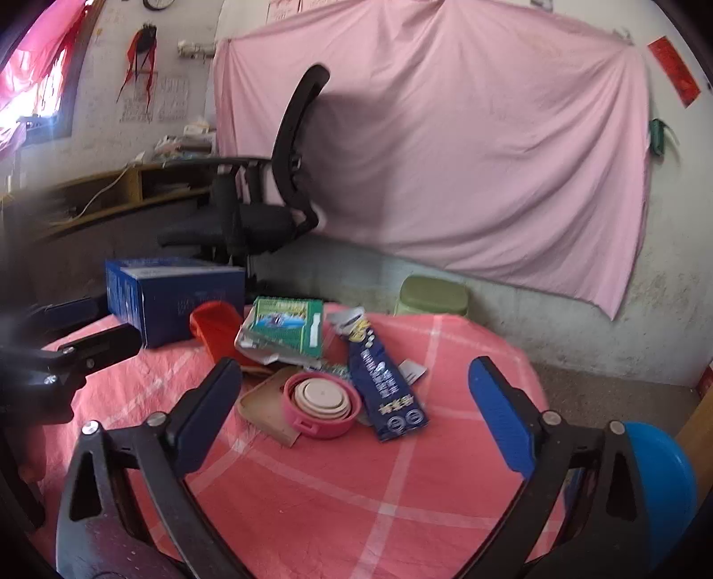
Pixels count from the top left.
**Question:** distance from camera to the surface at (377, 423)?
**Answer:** 17.5cm

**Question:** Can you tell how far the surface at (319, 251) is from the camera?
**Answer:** 118.4cm

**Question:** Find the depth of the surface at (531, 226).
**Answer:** 75.9cm

